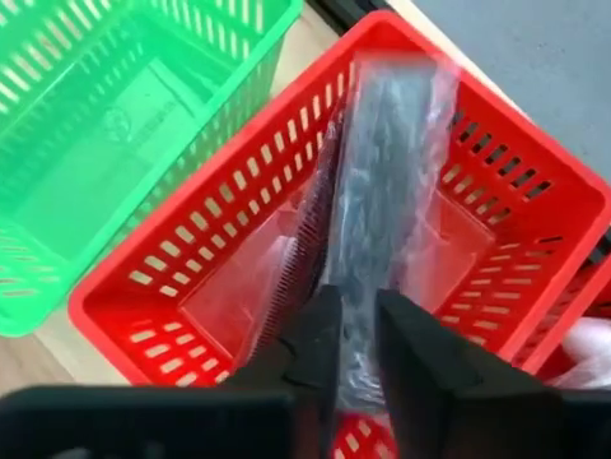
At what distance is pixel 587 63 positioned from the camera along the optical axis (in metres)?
1.20

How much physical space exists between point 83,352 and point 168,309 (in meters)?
0.04

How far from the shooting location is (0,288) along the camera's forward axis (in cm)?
13.9

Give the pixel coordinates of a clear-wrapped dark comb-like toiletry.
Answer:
[376, 191]

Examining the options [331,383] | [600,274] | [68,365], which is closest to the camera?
[331,383]

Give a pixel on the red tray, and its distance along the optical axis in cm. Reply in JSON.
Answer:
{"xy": [509, 179], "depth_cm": 16.2}

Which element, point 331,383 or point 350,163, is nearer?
point 331,383

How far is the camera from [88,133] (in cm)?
20.1

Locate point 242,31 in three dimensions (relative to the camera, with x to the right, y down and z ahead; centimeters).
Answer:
(-2.8, -8.9, 18.8)

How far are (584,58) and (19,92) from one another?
1.47 metres

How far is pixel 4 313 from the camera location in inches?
5.06

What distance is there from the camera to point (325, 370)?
6.4cm

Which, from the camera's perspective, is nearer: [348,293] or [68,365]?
[348,293]

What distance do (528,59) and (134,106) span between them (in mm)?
1309

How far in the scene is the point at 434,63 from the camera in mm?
154

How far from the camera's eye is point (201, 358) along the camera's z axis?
161 millimetres

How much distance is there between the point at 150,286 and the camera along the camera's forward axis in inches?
6.07

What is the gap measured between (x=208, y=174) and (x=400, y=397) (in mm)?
94

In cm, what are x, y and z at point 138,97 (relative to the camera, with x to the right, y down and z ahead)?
(-8.2, -6.5, 20.6)
